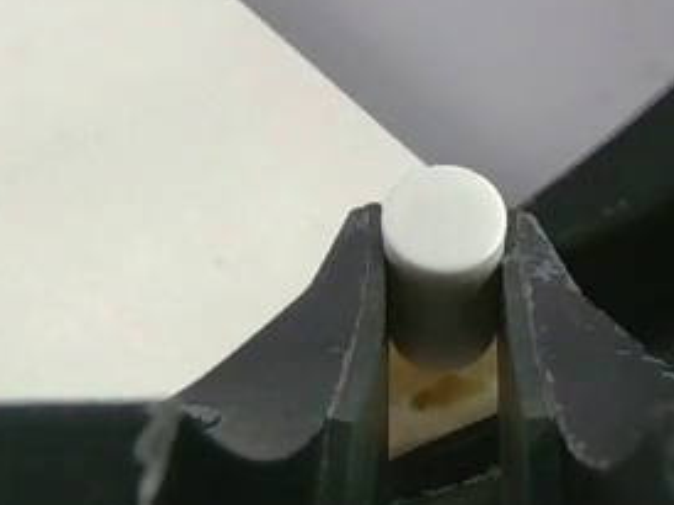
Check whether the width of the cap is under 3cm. Yes
